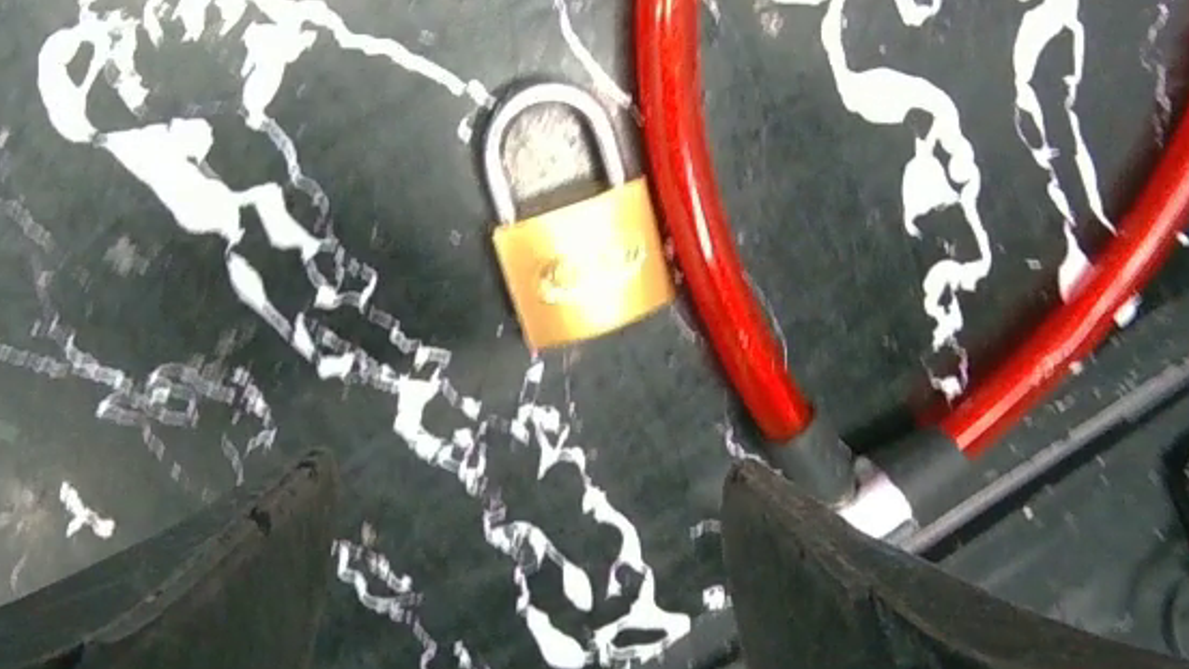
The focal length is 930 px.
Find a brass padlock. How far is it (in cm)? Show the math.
Position in the image: (590, 280)
Edge pixels: (530, 86), (606, 332)
Size in pixels = sqrt((606 - 530)^2 + (332 - 86)^2) = 257 px
Actual size: about 5.8 cm
Distance = focal length * actual size / size in pixels = 930 * 5.8 / 257 = 21.0 cm
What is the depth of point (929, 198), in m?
0.24
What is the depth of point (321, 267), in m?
0.21
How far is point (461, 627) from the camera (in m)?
0.25
